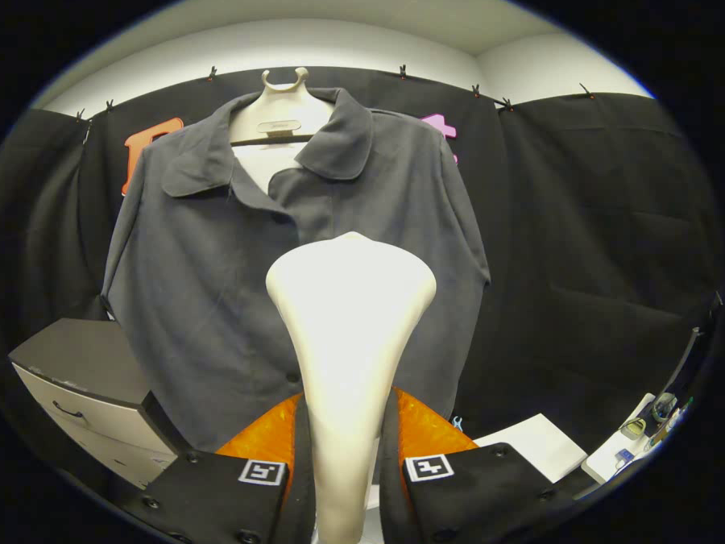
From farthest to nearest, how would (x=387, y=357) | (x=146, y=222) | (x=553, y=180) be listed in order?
(x=553, y=180) → (x=146, y=222) → (x=387, y=357)

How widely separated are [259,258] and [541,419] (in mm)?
1115

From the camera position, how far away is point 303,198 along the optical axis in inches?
9.88

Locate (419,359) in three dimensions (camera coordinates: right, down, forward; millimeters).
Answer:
(69, 118, 295)

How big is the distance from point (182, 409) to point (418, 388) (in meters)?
0.309

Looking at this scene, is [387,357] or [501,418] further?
[501,418]

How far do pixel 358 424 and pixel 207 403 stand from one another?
260 millimetres

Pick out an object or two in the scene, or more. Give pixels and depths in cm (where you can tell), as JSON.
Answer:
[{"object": "drawer cabinet", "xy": [90, 386]}, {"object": "pale hanger", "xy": [281, 112]}, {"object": "white steamer", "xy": [350, 321], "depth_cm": 13.0}, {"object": "shirt", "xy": [203, 281], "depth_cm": 24.1}]

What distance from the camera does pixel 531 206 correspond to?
974mm

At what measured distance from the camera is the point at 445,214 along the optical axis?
277 millimetres

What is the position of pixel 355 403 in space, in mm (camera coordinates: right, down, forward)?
(-2, 70, 109)

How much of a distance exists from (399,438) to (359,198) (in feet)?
0.814

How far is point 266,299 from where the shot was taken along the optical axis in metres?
0.254

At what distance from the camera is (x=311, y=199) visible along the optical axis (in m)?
0.254

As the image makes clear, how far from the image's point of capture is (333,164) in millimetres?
249

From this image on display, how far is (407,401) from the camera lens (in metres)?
0.111

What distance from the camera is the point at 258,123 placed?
0.808ft

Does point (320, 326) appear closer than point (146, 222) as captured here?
Yes
